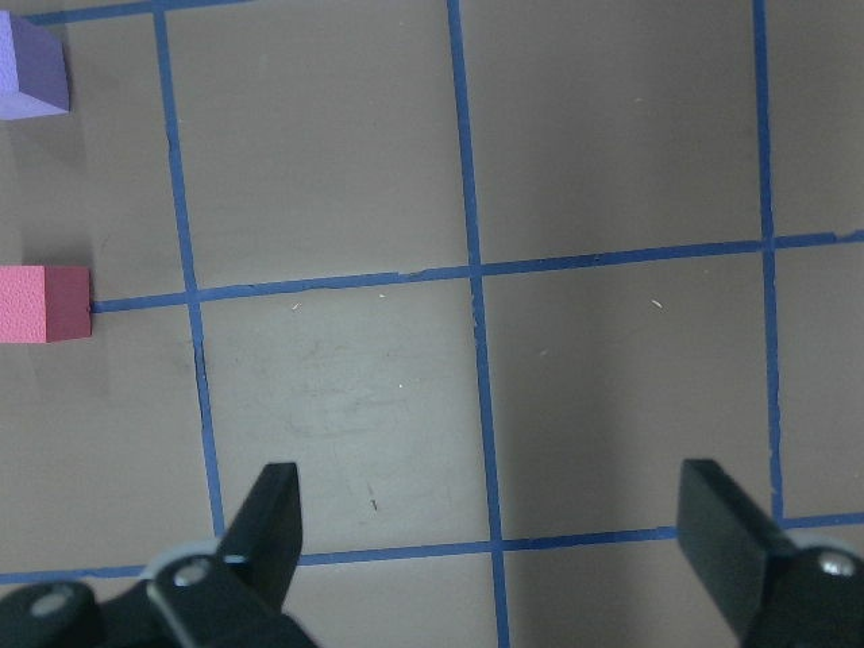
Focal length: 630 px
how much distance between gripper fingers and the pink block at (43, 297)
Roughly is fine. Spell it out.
Forty-five centimetres.

